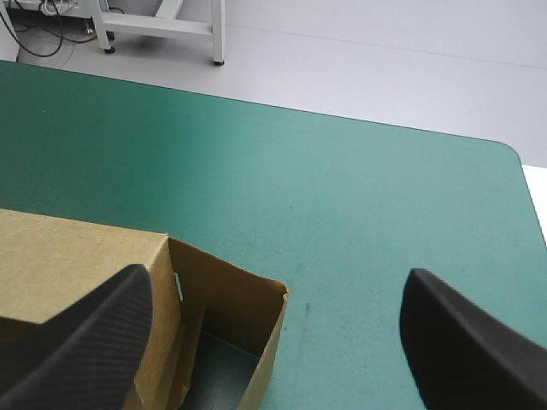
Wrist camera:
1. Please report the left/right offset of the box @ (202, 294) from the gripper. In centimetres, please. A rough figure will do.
left 7
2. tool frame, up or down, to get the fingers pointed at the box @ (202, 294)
down
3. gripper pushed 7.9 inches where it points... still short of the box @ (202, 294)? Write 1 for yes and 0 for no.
1
